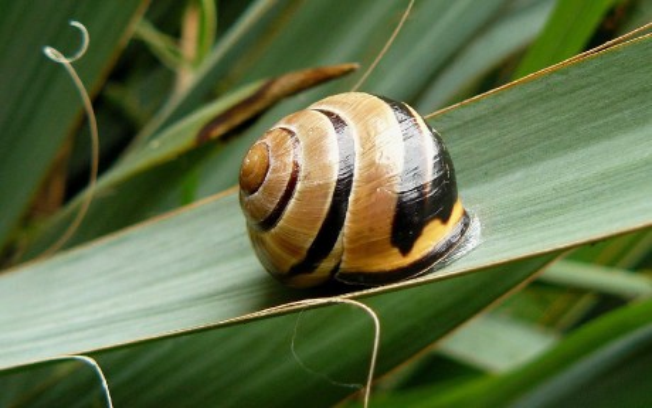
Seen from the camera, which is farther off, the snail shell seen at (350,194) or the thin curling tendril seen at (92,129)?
the thin curling tendril
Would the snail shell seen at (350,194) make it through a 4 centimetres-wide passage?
yes
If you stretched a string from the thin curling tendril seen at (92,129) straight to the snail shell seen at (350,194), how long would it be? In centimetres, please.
3.8 centimetres
